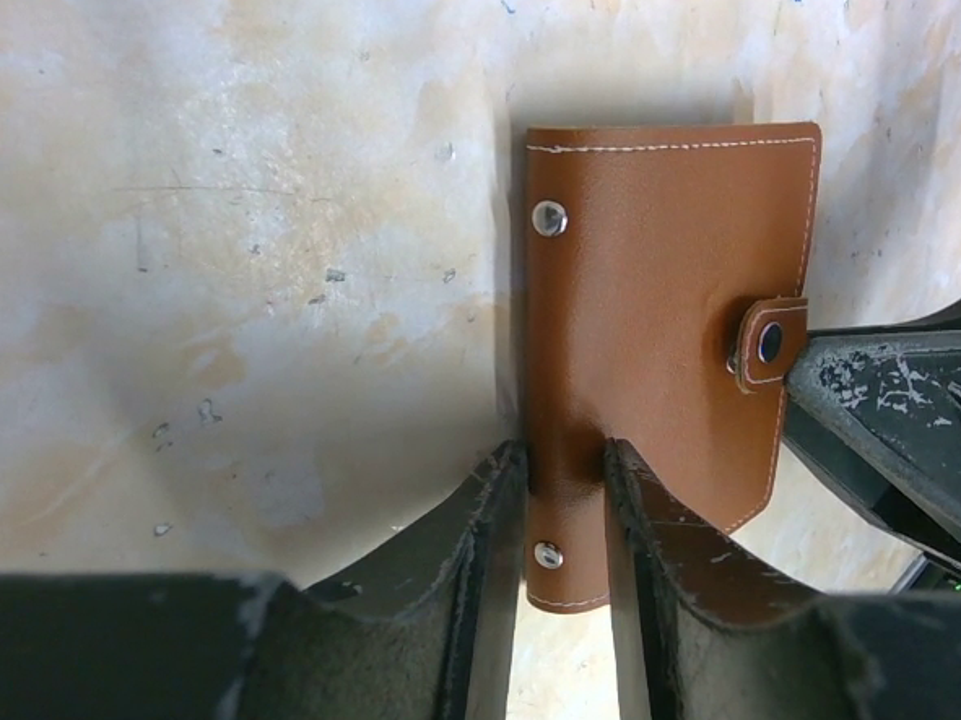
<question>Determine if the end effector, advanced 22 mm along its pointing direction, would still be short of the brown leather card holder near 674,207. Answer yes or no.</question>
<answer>Yes</answer>
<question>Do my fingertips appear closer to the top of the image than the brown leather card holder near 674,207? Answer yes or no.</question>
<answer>No</answer>
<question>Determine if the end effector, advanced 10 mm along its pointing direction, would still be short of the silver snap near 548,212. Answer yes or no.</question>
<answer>Yes</answer>
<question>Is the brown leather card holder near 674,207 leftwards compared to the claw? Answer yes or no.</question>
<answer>No</answer>
